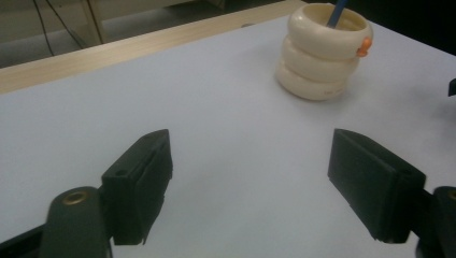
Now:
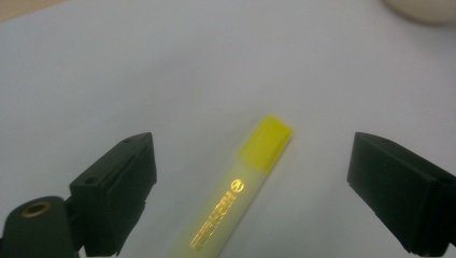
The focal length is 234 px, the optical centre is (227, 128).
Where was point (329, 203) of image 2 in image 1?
[215, 237]
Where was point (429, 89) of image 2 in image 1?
[307, 147]
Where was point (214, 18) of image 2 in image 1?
[148, 97]
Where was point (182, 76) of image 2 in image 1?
[113, 140]
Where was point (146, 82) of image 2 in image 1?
[83, 144]
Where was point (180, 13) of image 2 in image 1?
[122, 93]
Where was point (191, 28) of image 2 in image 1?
[129, 104]
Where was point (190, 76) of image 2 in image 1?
[120, 140]
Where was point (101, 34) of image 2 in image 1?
[55, 109]
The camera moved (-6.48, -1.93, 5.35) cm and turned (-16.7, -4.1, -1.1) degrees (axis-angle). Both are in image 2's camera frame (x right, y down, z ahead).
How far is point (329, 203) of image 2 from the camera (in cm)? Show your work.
Match in image 1: (215, 237)
Lens distortion: small
With the camera's turn undone = (215, 237) rotated by (16.7, 4.1, 1.1) degrees = (231, 162)
Parallax in x = 231 − 329 = -98 px
Pixels from centre = 231 − 227 = 4 px
Depth = (focal length × move right − pixels from centre × move ahead) / parallax = (234 × (-6.48) − 4 × 5.35) / (-98) = (-1516.32 − 21.4) / (-98) = -1537.72 / (-98) = 15.7 cm
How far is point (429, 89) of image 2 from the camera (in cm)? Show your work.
Match in image 1: (307, 147)
Lens distortion: small
With the camera's turn undone = (307, 147) rotated by (16.7, 4.1, 1.1) degrees = (328, 79)
Parallax in x = 328 − 429 = -101 px
Pixels from centre = 328 − 227 = 101 px
Depth = (focal length × move right − pixels from centre × move ahead) / parallax = (234 × (-6.48) − 101 × 5.35) / (-101) = (-1516.32 − 540.35) / (-101) = -2056.67 / (-101) = 20.4 cm
